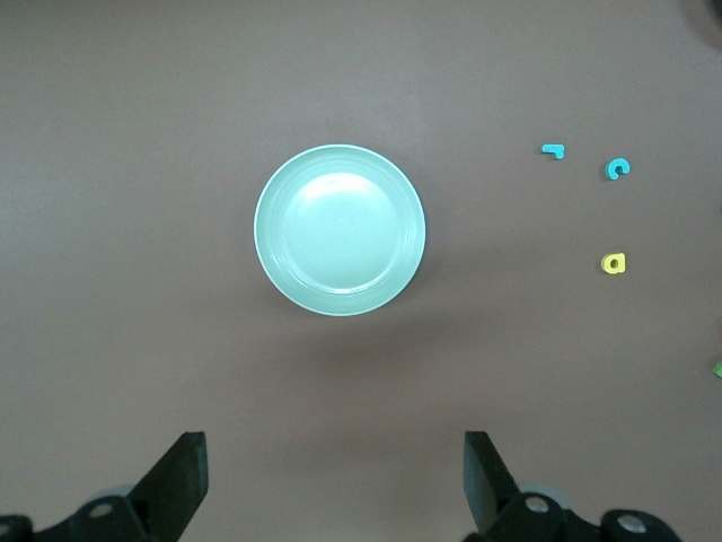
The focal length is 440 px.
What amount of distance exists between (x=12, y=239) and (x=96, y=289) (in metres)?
0.116

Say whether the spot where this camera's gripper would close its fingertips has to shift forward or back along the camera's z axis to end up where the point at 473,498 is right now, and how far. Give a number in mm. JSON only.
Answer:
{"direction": "back", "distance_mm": 29}

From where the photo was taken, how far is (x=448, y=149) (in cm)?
50.8

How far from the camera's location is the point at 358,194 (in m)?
0.514

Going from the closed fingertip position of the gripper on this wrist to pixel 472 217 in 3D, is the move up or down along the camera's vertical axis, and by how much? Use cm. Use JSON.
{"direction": "up", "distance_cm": 13.2}

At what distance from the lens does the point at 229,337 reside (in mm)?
554

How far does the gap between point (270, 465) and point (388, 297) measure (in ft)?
0.943

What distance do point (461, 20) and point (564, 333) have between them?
389mm

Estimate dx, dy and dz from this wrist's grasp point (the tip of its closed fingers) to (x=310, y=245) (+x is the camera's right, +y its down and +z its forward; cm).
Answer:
(-5.4, -9.9, 36.1)

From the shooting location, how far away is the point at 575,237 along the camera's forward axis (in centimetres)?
52.5

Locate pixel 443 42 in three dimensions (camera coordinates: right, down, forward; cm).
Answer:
(8.9, -26.1, 48.6)

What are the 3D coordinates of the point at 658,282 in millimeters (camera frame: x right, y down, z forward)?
(362, 9, 534)

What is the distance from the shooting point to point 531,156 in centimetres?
50.8

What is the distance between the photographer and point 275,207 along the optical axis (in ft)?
1.679

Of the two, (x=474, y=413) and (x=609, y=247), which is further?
(x=474, y=413)

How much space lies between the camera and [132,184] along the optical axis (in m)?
0.520

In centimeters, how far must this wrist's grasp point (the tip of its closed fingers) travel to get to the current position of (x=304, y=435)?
44.6

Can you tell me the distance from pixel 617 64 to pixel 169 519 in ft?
1.921

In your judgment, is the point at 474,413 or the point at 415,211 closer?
the point at 415,211

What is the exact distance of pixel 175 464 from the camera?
126 mm

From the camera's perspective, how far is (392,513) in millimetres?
599

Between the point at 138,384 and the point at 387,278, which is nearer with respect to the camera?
the point at 387,278

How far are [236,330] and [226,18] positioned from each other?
363 mm

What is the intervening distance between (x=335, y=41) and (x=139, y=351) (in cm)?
44.9

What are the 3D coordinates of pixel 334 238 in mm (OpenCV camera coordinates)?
(-36, -44, 524)
